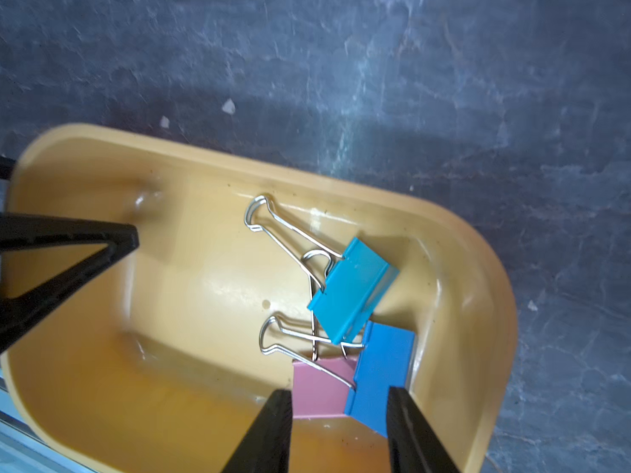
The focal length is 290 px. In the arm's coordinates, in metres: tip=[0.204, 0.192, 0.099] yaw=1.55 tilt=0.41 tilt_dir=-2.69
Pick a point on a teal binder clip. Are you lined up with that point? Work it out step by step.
Teal binder clip: pixel (352, 288)
Going straight down, the gripper lands at: (361, 323)
Offset right in the picture ~ -0.005 m
Offset up in the picture ~ 0.019 m
Picture right, in the arm's axes = (cos(yaw), sin(yaw)) = (cos(1.55), sin(1.55)) = (0.021, 1.000)
Picture up, in the arm's axes = (-sin(yaw), cos(yaw)) = (-1.000, 0.021)
Move = offset right * picture right + offset up * picture up = -0.005 * (0.021, 1.000) + 0.019 * (-1.000, 0.021) = (-0.019, -0.005) m
New position = tip + move = (0.204, 0.192) + (-0.019, -0.005) = (0.185, 0.187) m
Distance to move = sqrt((-0.019)**2 + (-0.005)**2) = 0.01965 m
Lined up (within 0.02 m)? 0.01965 < 0.02, so yes
